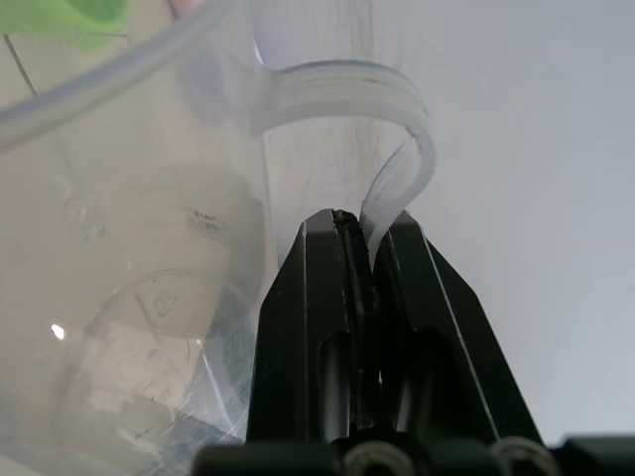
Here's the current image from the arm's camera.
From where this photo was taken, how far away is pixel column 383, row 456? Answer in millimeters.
approximately 63 millimeters
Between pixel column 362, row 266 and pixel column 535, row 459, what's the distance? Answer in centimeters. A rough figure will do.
approximately 4 centimeters
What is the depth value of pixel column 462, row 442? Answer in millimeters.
approximately 66 millimeters
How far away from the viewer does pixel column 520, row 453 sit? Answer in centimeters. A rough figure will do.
approximately 6 centimeters
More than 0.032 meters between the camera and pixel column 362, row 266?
yes
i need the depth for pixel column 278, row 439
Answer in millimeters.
approximately 69 millimeters
